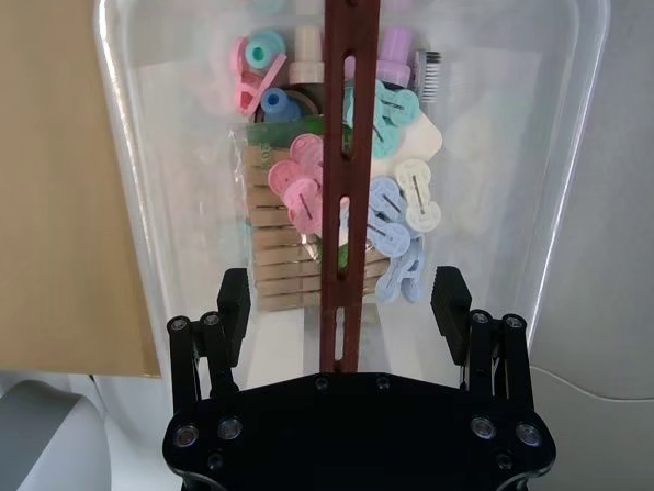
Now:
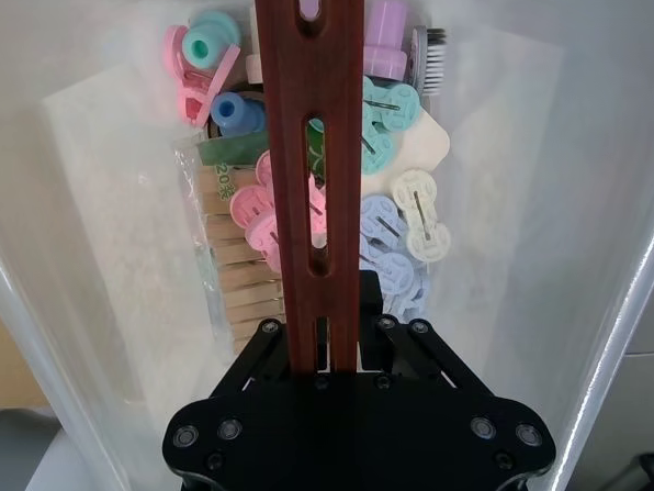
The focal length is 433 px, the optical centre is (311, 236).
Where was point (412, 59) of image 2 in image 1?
[414, 73]
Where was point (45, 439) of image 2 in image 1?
[62, 411]
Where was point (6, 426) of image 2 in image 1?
[25, 397]
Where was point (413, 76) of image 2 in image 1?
[414, 86]
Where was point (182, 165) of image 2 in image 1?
[234, 142]
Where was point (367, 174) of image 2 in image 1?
[376, 158]
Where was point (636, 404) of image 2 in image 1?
[624, 452]
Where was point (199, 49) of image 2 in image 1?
[257, 54]
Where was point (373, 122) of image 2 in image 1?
[383, 116]
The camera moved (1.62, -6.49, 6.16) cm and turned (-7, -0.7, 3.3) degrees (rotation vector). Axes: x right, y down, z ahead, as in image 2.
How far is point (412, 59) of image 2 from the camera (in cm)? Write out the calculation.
Same point in image 1: (414, 73)
Lens distortion: small
Without the rotation = (414, 73) rotated by (7, 0.7, -3.3) degrees = (414, 2)
Parallax in y = 2 - 59 = -57 px
Pixels from centre = 2 - 236 = -234 px
Depth = (focal length * move down - pixels from centre * move ahead) / parallax = (433 * (-6.49) - (-234) * 6.16) / (-57) = (-2810.17 - (-1441.44)) / (-57) = -1368.73 / (-57) = 24.0 cm
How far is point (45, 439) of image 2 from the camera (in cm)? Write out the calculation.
Same point in image 1: (62, 411)
Lens distortion: small
Without the rotation = (62, 411) rotated by (7, 0.7, -3.3) degrees = (88, 364)
Parallax in y = 364 - 439 = -75 px
Pixels from centre = 364 - 236 = 128 px
Depth = (focal length * move down - pixels from centre * move ahead) / parallax = (433 * (-6.49) - 128 * 6.16) / (-75) = (-2810.17 - 788.48) / (-75) = -3598.65 / (-75) = 48.0 cm
